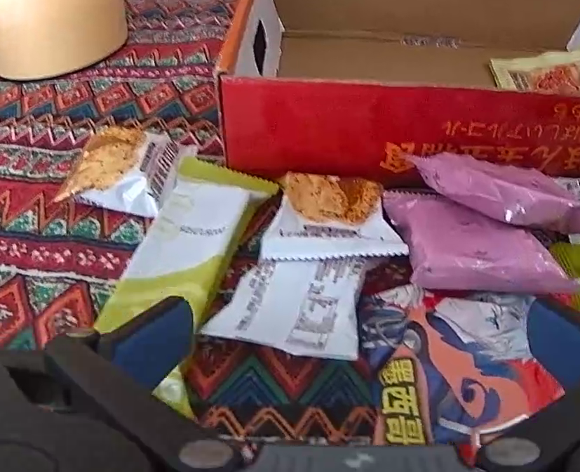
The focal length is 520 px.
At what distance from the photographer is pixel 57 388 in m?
0.087

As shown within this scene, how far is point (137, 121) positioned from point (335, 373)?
9.25 inches

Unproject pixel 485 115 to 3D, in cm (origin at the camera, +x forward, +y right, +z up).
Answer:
(26.0, 10.4, 6.3)

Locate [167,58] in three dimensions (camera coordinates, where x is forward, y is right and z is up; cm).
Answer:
(43.4, -11.0, 15.2)

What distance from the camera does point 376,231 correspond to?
24.8cm

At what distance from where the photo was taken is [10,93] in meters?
0.393

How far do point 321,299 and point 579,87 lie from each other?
0.276 m

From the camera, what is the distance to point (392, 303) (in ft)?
0.718

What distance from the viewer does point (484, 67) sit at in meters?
0.423

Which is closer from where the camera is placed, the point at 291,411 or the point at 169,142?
the point at 291,411

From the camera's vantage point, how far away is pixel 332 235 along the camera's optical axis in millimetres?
249

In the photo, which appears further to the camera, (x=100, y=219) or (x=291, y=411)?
(x=100, y=219)

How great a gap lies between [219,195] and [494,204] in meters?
0.134

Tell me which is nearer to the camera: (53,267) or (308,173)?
(53,267)

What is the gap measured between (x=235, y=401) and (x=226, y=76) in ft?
0.512

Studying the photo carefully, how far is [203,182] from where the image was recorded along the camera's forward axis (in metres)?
0.279

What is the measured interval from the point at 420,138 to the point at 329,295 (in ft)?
0.356

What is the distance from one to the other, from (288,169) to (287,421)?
145mm

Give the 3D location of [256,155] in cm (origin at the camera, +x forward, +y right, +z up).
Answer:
(28.6, -1.9, 4.4)

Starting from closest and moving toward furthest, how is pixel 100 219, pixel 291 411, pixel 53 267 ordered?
pixel 291 411
pixel 53 267
pixel 100 219

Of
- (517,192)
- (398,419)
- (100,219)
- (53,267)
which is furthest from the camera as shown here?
(100,219)

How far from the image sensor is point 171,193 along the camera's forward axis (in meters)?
0.284

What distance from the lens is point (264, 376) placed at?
0.694 ft
